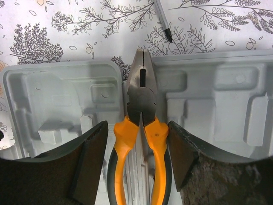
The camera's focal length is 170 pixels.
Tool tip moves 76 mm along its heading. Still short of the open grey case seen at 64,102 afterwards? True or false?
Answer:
False.
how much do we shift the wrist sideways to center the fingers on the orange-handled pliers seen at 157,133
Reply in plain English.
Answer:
Seen from the wrist camera, the orange-handled pliers seen at 157,133 is offset from the fingertips by 0.6 in right.
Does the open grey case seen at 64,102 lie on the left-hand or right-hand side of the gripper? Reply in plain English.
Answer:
The lateral correction needed for the open grey case seen at 64,102 is to the left.
